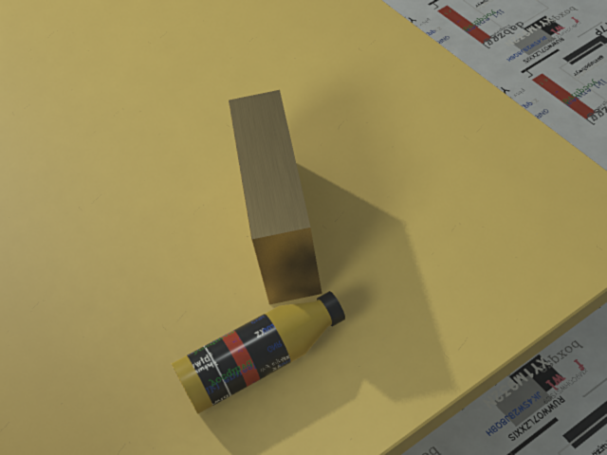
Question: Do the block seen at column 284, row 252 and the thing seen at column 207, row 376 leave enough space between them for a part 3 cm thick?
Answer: no

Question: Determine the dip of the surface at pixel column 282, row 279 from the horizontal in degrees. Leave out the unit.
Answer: 90

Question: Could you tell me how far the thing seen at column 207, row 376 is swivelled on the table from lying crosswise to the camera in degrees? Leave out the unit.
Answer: 29

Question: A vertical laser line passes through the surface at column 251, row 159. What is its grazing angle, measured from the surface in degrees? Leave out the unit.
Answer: 90

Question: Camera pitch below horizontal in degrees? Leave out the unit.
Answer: 52

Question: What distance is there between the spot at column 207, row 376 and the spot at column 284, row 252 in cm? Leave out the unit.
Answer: 13

